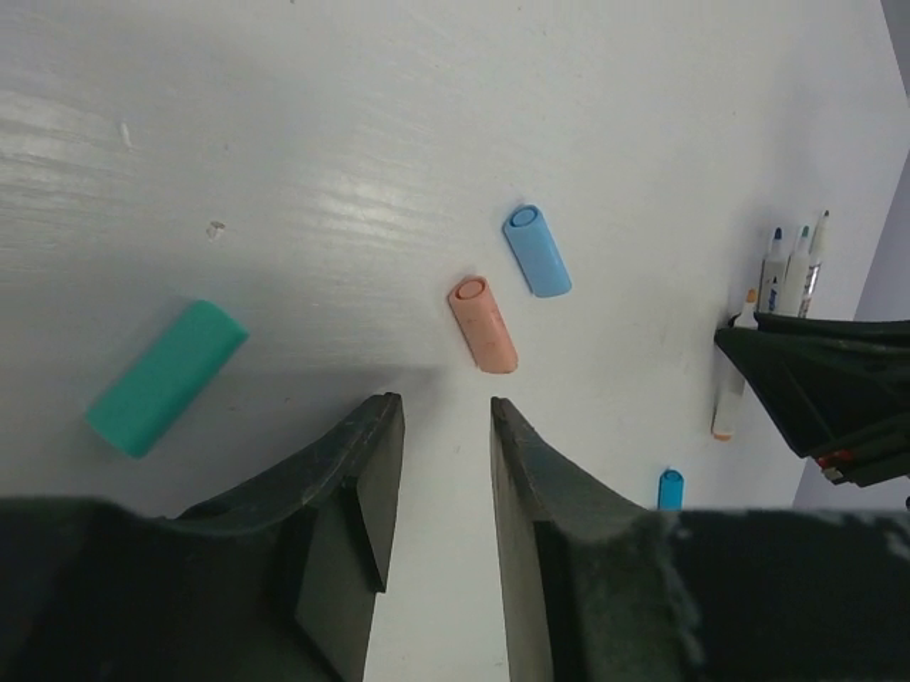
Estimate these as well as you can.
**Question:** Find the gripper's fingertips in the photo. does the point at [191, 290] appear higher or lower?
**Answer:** higher

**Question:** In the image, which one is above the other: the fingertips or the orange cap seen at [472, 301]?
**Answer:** the orange cap seen at [472, 301]

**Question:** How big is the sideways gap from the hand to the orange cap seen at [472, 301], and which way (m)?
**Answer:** 0.007 m right

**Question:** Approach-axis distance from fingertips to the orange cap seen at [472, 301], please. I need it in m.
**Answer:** 0.026 m

